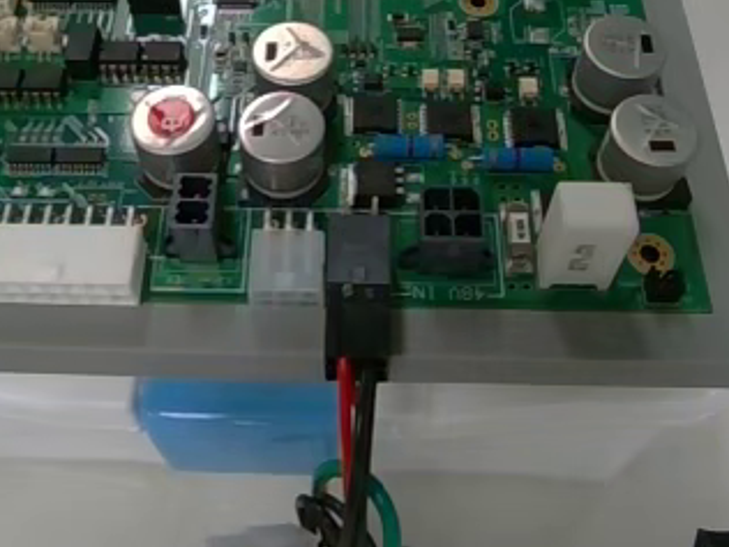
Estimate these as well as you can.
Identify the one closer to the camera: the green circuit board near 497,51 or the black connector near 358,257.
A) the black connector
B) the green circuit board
A
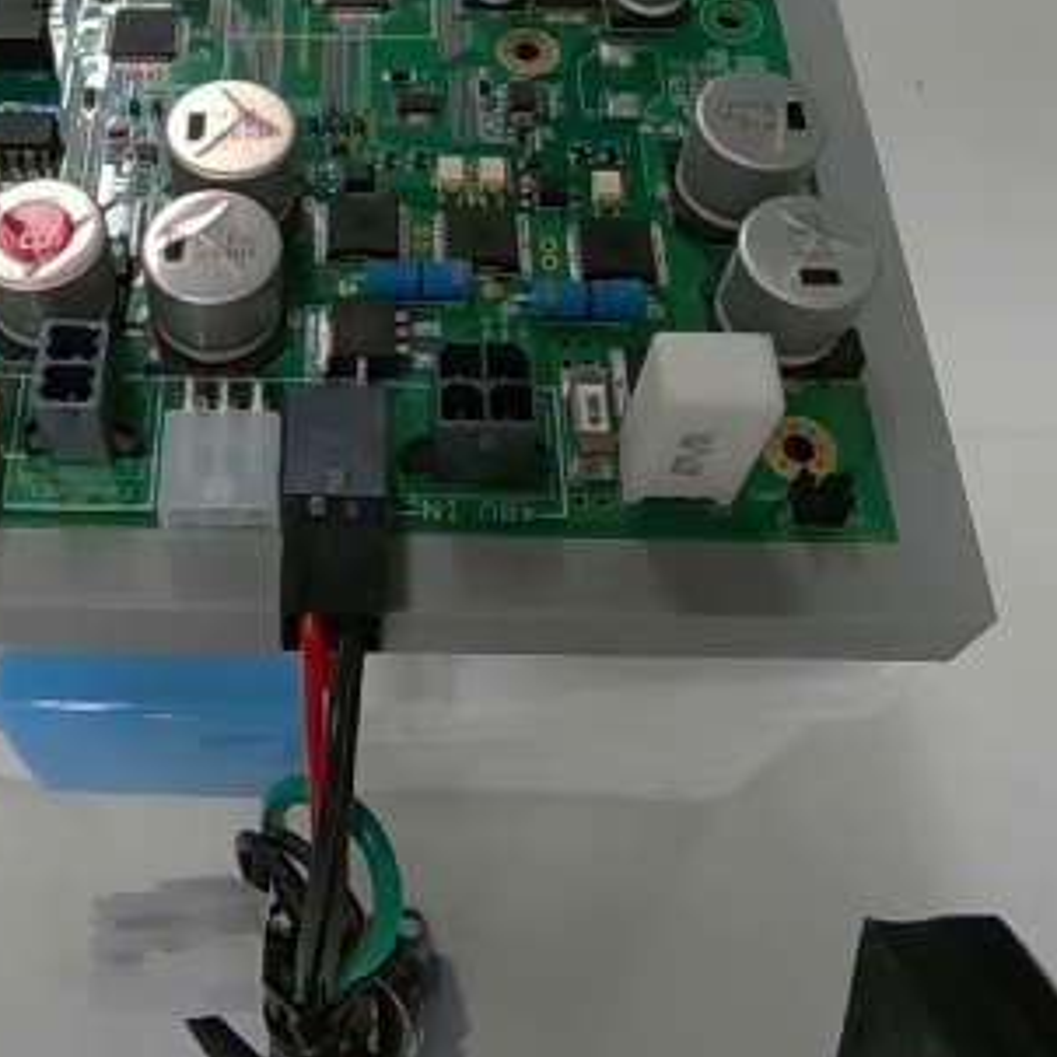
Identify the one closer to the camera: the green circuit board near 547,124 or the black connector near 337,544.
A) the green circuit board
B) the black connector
B
